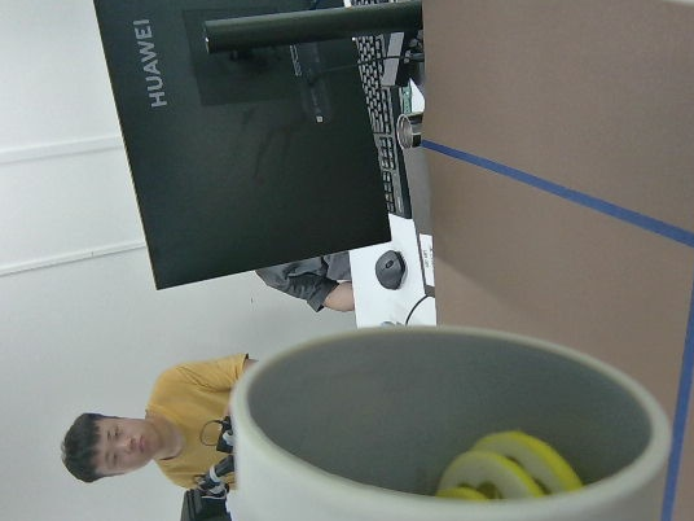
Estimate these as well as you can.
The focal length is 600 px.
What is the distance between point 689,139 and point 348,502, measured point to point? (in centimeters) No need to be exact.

~38 centimeters.

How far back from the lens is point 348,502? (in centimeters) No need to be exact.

~9 centimeters.

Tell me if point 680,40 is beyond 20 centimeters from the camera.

Yes.

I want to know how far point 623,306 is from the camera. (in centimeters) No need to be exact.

~47 centimeters.

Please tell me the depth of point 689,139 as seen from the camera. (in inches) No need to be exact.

~15 inches.

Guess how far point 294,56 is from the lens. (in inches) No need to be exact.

~31 inches.

